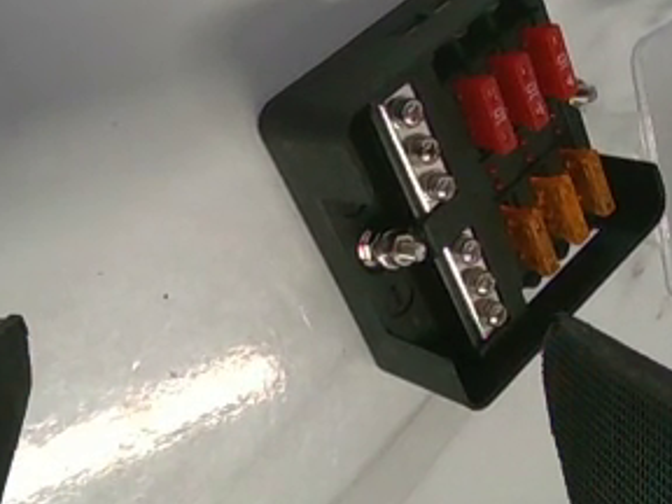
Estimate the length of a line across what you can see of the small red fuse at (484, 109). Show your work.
Actual size: about 1.9 cm
Edge pixels: (472, 75), (499, 152)
Size in the image = sqrt((499 - 472)^2 + (152 - 75)^2) = 82 px
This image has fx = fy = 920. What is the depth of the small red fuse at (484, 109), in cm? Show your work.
Distance = focal length * actual size / size in the image = 920 * 1.9 / 82 = 21.3 cm
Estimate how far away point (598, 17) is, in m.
0.276
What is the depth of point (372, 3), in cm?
22.6
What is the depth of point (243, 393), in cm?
22.2
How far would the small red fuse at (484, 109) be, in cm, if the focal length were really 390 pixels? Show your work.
Distance = focal length * actual size / size in the image = 390 * 1.9 / 82 = 9.0 cm
